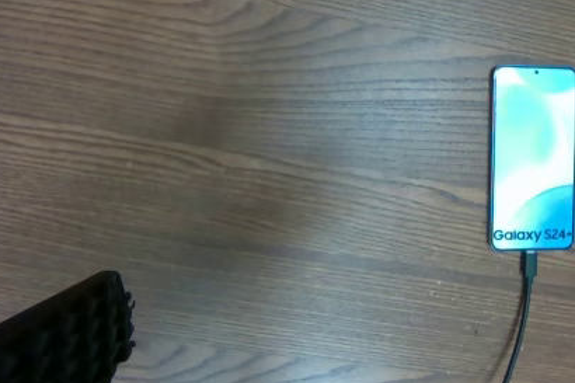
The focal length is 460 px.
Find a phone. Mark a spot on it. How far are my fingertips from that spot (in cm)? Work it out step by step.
Where the fingertips would meet: at (347, 299), depth ≈ 9.5 cm
Phone: at (533, 89), depth ≈ 38.6 cm
Ahead = object depth - fingertip depth = 38.6 - 9.5 = 29.1 cm
Right of the fingertips ≈ 15.5 cm
Down from the fingertips ≈ -7.5 cm
Straight-line distance = √(ahead² + right² + down²) = √(29.1² + 15.5² + (-7.5)²) = 33.8 cm
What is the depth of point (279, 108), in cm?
37.1
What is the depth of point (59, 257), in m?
0.356
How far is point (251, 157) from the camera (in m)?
0.370
